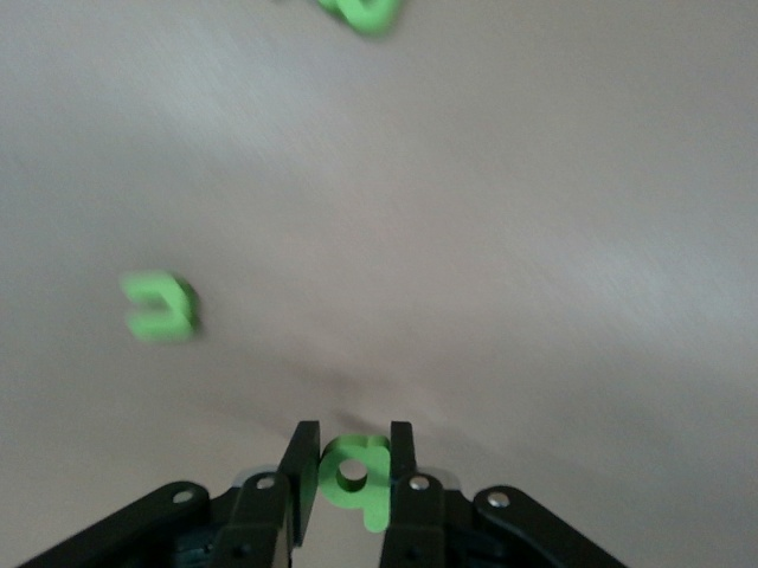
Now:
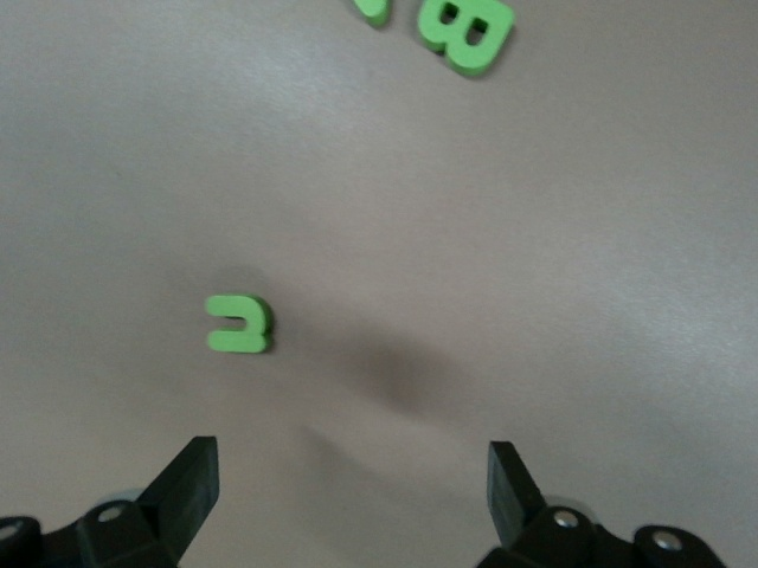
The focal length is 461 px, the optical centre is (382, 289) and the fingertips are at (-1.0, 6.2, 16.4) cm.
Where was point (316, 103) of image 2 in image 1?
[219, 75]
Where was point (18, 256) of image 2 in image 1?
out of view
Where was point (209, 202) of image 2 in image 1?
[119, 185]
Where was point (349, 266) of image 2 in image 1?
[268, 237]
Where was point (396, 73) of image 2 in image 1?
[296, 40]
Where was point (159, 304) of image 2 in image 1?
[79, 296]
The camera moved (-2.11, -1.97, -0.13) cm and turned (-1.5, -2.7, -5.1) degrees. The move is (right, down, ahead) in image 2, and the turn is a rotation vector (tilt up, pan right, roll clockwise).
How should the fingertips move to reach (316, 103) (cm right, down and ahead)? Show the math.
Same point in image 1: (219, 75)
Lens distortion: small
Corrected for the turn = (219, 75) rotated by (1.5, 2.7, 5.1) degrees = (261, 51)
Disparity in x = 261 - 316 = -55 px
Pixels from centre = 261 - 382 = -121 px
Depth = (focal length * move right - pixels from centre * move ahead) / disparity = (461 * (-2.11) - (-121) * (-0.13)) / (-55) = (-972.71 - 15.73) / (-55) = -988.44 / (-55) = 18.0 cm
Right of the camera = (x - centre x) * depth / focal length = (316 - 382) * 18.0 / 461 = -2.6 cm
Down from the camera = (y - centre y) * depth / focal length = (103 - 289) * 18.0 / 461 = -7.3 cm
Offset = (right, down, depth) - fingertips = (-2.6, -7.3, 18.0) - (-1.0, 6.2, 16.4) = (-1.6, -13.5, 1.6) cm
Between the fingers? no
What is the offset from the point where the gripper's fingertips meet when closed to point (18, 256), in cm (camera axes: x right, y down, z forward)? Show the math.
Same point in image 1: out of view, so can't triangulate
Estimated depth ~ 19.8 cm
Right of the camera ~ -15.9 cm
Down from the camera ~ -1.4 cm
Offset = (right, down, depth) - fingertips = (-15.9, -1.4, 19.8) - (-1.0, 6.2, 16.4) = (-14.9, -7.6, 3.4) cm
Between the fingers? no
